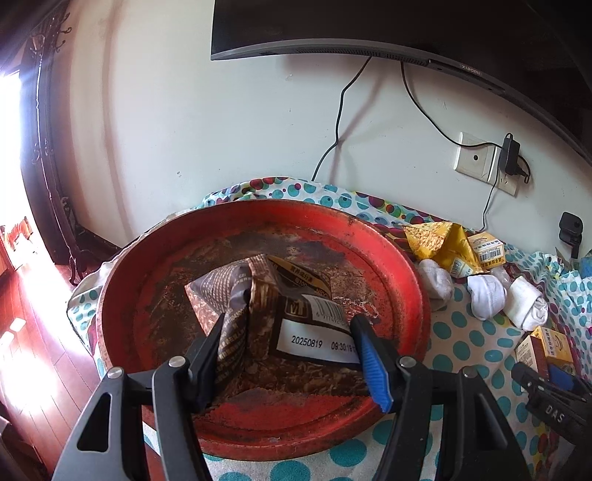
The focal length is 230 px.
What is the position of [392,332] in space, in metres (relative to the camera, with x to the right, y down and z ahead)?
(0.097, 0.074, 0.195)

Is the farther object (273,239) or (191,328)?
(273,239)

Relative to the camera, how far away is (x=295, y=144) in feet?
1.520

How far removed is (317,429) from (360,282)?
0.556ft

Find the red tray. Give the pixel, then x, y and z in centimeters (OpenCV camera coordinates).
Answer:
(403, 274), at (12.0, 2.0, 22.3)

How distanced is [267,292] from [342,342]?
0.040 meters

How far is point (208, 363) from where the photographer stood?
0.232 feet

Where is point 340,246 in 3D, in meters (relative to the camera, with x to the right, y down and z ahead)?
(0.067, -0.013, 0.310)

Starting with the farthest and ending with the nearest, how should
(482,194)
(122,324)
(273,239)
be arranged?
(482,194), (273,239), (122,324)

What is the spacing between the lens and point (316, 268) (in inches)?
10.66

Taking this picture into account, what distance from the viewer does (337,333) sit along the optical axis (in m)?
0.097

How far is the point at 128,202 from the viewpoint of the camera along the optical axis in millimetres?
838

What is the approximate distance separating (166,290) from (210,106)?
50.0 centimetres

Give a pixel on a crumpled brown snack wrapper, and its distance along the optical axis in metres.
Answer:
(274, 315), 0.092 metres

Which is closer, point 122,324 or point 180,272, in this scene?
point 122,324

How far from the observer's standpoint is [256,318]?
0.295 feet

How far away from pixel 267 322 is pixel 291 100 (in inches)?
18.93

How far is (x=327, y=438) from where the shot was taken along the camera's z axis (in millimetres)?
92

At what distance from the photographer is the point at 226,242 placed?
30.8cm
